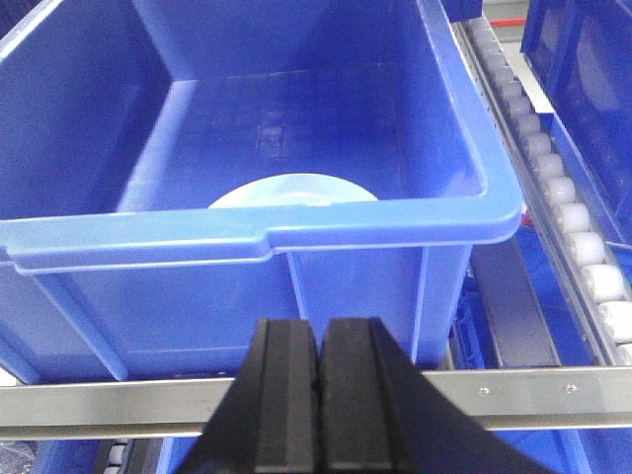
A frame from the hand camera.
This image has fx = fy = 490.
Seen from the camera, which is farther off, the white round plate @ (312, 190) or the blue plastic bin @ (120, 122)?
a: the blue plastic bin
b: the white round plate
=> a
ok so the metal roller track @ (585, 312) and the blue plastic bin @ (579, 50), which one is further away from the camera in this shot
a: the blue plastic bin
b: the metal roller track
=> a
